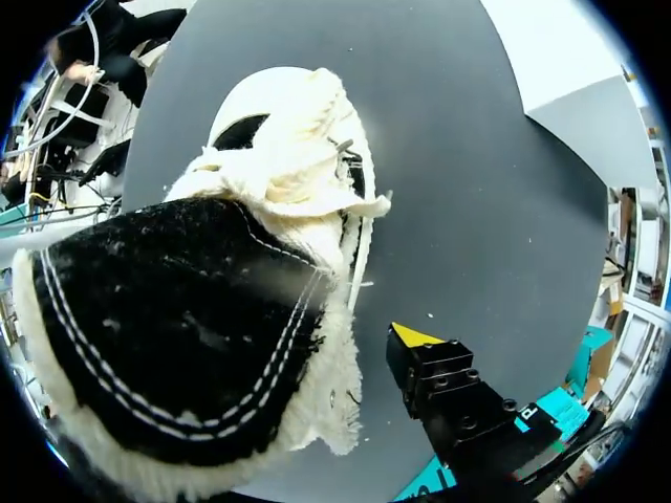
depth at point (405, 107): 13.2 cm
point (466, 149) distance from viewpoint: 13.7 cm
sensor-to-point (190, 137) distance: 13.3 cm
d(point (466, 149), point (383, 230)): 9.5 cm
